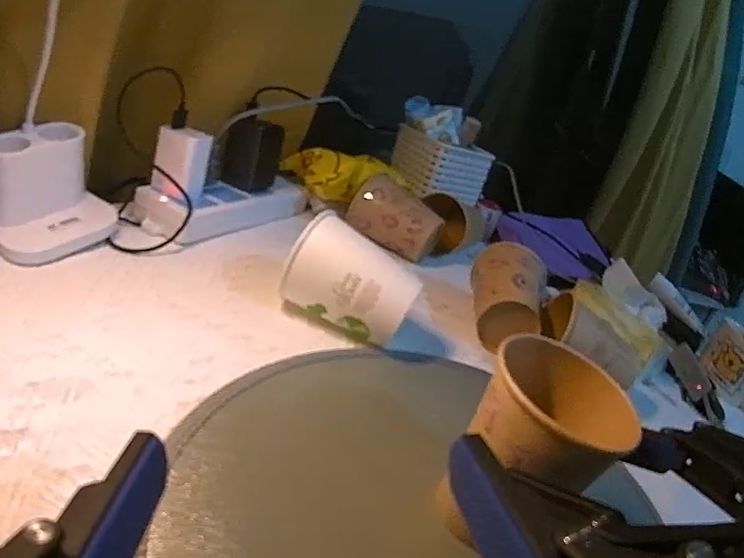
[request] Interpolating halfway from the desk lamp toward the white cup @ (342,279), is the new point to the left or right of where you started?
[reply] right
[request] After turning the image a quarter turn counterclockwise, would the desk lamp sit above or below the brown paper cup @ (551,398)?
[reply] below
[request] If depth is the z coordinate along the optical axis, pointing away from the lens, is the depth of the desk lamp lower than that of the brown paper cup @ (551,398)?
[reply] no
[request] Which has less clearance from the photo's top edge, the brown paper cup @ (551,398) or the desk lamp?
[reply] the desk lamp
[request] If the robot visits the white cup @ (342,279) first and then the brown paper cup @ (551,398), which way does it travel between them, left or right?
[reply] right
